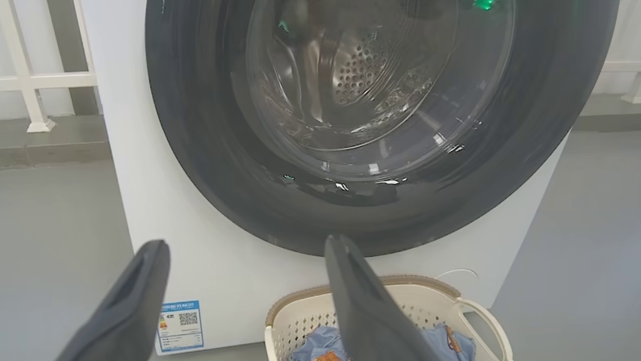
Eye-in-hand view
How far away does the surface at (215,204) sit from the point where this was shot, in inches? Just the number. 16.7
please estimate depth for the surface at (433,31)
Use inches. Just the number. 18.5
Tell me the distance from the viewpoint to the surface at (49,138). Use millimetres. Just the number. 995
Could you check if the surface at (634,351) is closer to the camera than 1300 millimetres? Yes
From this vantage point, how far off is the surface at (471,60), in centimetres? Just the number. 48.9
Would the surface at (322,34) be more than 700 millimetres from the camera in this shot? No
